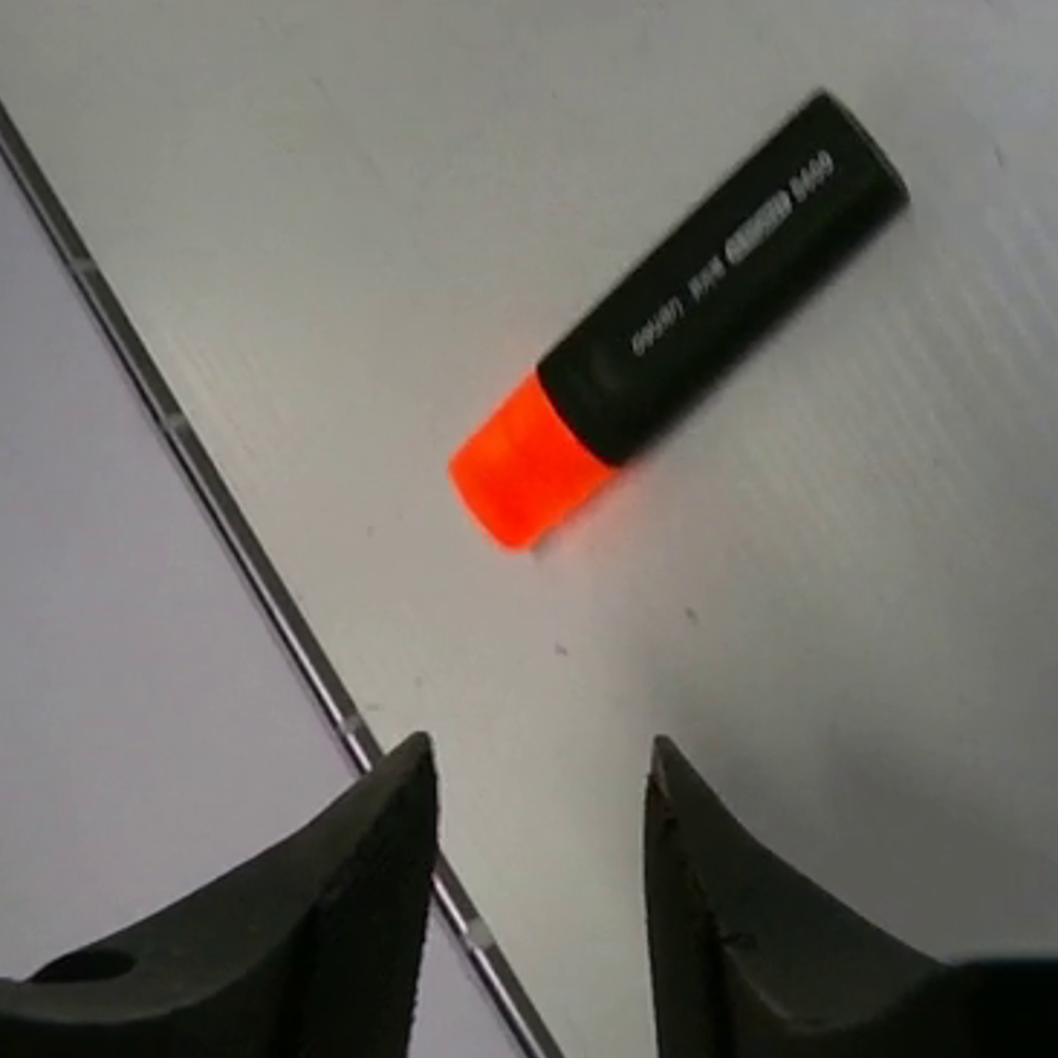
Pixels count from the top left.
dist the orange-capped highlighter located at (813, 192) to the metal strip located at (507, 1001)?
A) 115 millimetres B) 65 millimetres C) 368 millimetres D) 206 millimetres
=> D)
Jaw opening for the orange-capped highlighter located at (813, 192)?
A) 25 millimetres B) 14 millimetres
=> A)
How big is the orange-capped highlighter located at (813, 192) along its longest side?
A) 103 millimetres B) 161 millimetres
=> A)
